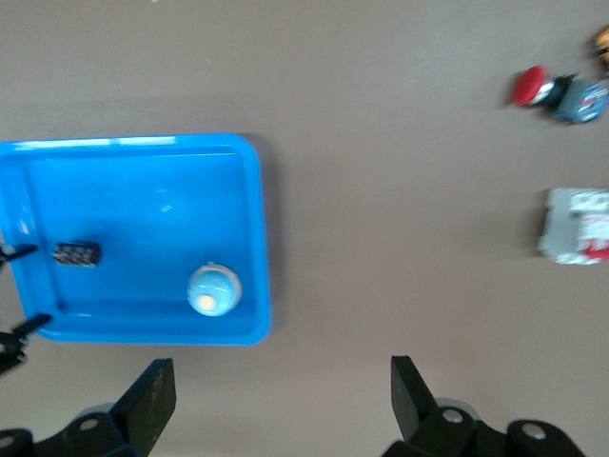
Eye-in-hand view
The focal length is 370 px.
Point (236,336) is 3.1 cm above the tabletop.
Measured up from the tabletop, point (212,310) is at 4.2 cm.
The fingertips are 29.1 cm off the tabletop.
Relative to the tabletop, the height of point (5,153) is 3.8 cm.
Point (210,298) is 4.3 cm above the tabletop.
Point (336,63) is 0.0 cm above the tabletop.
